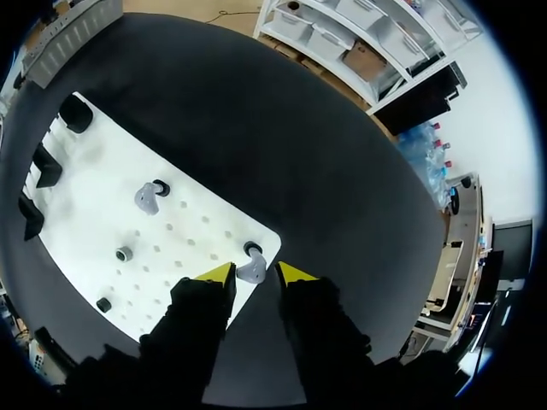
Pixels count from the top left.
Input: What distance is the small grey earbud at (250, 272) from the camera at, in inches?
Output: ~3.8 in
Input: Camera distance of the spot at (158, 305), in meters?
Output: ~0.107 m
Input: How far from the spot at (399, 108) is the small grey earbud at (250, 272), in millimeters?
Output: ~1666 mm
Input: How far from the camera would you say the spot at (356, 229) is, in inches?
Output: ~6.7 in
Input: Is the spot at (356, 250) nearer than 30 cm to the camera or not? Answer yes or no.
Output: yes
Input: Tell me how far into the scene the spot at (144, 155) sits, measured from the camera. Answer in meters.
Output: ~0.119 m
